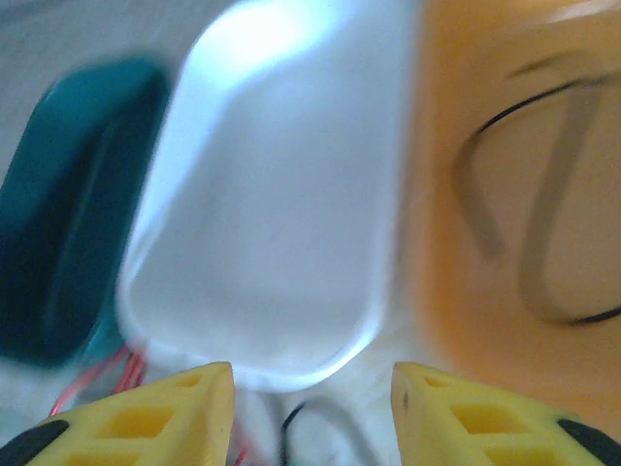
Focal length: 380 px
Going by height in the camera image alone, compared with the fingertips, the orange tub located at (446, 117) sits higher.
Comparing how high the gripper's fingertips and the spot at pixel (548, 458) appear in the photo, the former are higher.
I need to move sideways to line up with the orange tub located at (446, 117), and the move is 9 centimeters to the right.
